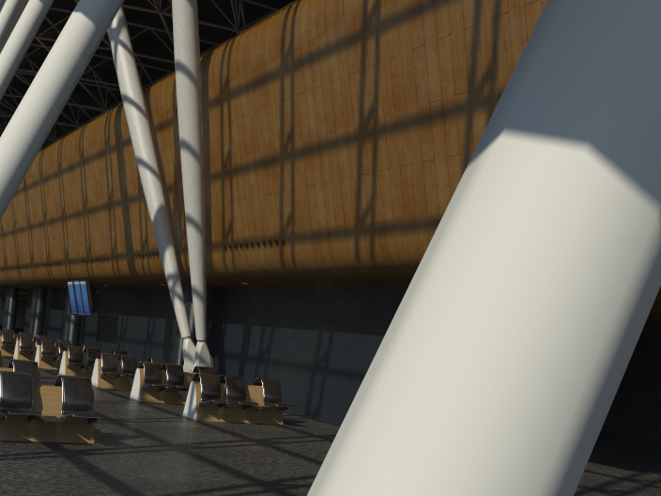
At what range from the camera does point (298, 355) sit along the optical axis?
19646 mm

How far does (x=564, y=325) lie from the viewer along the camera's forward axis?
1.47 feet

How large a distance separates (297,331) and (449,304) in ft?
64.0

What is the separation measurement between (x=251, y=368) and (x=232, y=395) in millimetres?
5898

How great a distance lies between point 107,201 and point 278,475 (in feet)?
58.4

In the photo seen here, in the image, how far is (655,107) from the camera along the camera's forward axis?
0.49m

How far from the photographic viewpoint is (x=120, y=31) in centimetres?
2203

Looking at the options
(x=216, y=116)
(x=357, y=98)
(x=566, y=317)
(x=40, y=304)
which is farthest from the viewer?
(x=40, y=304)

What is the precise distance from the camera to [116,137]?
80.8 feet

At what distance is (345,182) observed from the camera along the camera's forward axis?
49.8ft

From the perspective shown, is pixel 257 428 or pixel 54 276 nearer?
pixel 257 428

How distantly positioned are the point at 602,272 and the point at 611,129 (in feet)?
0.27

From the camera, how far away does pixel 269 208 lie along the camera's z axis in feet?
57.4

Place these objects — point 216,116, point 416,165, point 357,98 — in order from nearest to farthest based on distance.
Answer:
point 416,165 < point 357,98 < point 216,116

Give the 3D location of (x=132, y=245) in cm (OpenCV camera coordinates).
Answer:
(-590, -8, 2455)

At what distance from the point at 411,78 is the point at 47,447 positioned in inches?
307

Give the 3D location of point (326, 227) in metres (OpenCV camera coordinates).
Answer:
(-0.09, -0.37, 15.81)

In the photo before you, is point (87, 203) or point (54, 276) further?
point (54, 276)

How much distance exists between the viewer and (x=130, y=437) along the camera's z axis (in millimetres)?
11836

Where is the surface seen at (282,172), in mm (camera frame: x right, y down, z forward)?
(-986, -1509, 16951)

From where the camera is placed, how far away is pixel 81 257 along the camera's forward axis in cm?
2902

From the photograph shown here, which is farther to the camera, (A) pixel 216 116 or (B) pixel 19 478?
(A) pixel 216 116

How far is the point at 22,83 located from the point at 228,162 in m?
44.7
